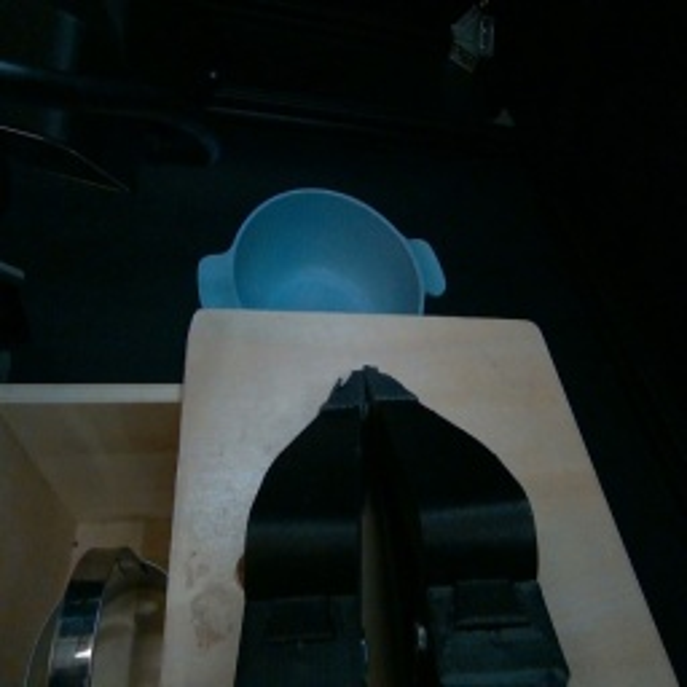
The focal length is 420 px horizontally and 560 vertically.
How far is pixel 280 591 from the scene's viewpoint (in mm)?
71

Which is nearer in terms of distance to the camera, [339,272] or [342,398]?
[342,398]

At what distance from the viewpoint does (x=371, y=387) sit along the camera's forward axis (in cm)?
12.3

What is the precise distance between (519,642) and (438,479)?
0.95 inches

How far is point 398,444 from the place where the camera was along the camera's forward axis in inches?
3.75

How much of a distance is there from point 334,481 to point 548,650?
41mm

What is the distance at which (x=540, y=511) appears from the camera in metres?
0.158

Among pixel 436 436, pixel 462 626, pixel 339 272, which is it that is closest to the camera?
pixel 462 626

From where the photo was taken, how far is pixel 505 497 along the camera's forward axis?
0.246 ft

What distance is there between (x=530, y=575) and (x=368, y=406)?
0.058 m

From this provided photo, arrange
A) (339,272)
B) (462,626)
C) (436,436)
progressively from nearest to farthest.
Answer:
(462,626) < (436,436) < (339,272)

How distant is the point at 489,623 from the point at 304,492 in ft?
0.118

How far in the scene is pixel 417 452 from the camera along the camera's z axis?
0.091m

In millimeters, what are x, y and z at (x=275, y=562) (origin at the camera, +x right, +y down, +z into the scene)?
(-11, 28, 71)

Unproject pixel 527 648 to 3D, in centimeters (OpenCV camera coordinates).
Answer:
(2.9, 3.6, 6.6)

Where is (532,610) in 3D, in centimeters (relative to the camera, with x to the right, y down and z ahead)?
(3.2, 3.3, 6.9)

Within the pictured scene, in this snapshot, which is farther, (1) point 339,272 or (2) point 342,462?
(1) point 339,272

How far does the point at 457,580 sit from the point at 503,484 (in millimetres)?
17

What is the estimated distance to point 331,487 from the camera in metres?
0.081

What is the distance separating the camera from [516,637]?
0.219 ft

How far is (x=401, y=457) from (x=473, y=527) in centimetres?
2.2

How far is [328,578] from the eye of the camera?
7.1cm

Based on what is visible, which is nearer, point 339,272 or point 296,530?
point 296,530
